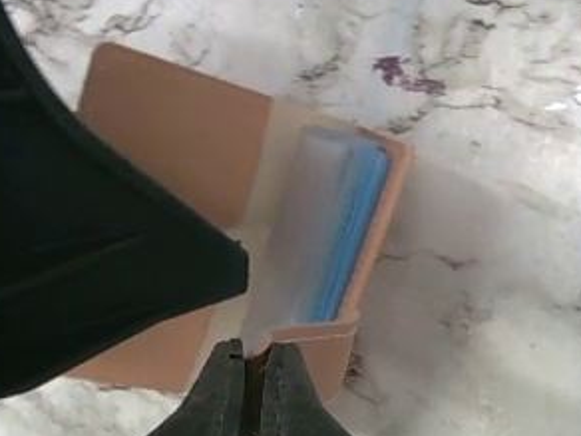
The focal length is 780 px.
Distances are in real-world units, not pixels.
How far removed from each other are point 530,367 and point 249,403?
0.451ft

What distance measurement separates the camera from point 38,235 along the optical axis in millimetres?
165

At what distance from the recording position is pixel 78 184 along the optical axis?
16.7cm

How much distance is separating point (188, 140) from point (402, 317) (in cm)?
8.7

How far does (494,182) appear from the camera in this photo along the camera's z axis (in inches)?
9.21

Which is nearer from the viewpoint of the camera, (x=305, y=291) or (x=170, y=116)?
(x=305, y=291)

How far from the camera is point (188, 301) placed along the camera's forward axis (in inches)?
7.72

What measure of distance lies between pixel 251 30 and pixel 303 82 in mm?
28

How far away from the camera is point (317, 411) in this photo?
0.105 m

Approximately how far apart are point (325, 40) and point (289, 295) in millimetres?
93

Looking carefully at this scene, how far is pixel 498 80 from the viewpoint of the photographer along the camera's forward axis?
23.5cm

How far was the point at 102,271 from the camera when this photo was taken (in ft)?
0.583

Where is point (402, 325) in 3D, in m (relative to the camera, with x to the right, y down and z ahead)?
(0.036, 0.034, 0.246)

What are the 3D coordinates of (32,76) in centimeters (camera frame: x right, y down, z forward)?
(-4.8, -2.6, 14.7)

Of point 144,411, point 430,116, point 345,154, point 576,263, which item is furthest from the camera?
point 144,411

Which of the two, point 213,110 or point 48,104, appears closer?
point 48,104

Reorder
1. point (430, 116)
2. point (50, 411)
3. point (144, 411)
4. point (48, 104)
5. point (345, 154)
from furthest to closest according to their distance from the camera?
point (50, 411), point (144, 411), point (430, 116), point (345, 154), point (48, 104)

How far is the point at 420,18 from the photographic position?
0.809 ft

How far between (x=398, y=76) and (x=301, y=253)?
7.2 centimetres

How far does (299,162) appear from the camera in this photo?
0.234 m

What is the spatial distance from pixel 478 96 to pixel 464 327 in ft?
0.230

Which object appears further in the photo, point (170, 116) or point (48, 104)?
point (170, 116)

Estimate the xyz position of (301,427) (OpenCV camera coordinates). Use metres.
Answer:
(0.001, 0.027, 0.099)
